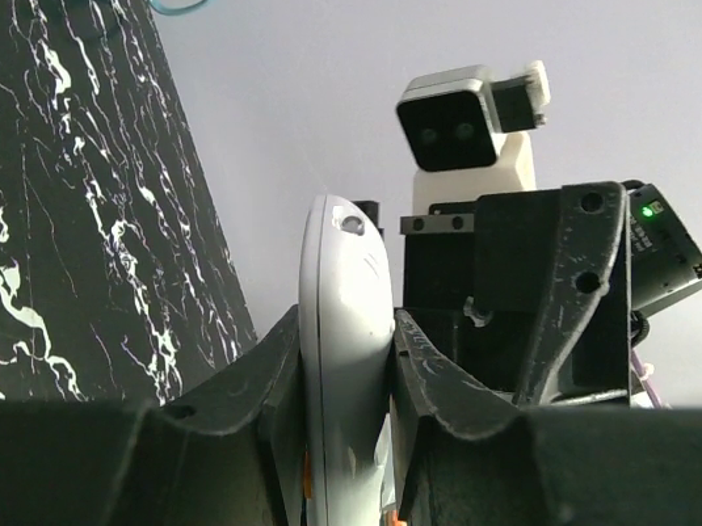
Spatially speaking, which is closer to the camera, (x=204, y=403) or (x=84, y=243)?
(x=204, y=403)

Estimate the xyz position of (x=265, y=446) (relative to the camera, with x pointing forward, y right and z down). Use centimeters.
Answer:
(7.2, -1.2, 2.6)

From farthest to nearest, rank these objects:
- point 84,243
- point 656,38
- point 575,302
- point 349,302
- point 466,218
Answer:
point 656,38
point 84,243
point 466,218
point 575,302
point 349,302

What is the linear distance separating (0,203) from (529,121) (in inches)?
12.54

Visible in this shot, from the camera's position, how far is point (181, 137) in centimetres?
64.6

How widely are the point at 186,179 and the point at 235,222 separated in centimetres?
13.4

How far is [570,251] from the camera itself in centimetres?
18.0

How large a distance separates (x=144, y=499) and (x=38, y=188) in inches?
15.29

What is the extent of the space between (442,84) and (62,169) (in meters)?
0.313

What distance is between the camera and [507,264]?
0.213m

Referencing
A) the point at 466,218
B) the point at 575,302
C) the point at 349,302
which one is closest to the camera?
the point at 349,302

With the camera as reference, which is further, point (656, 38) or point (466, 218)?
point (656, 38)

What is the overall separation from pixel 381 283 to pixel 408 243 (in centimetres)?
14.8

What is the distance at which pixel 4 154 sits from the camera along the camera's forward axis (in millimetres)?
337

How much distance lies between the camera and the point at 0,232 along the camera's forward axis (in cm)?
31.7

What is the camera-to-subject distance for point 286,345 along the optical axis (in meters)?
0.112

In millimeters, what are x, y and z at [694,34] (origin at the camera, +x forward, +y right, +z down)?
(673, 464, -308)

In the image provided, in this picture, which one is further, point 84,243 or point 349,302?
point 84,243

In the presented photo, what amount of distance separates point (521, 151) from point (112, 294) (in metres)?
0.338

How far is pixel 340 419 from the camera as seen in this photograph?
0.109m

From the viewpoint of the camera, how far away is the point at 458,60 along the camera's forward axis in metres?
0.698

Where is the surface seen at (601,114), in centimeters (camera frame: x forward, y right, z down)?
(70.5, 35.1, -20.8)

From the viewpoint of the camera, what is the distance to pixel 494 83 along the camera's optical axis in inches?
8.75
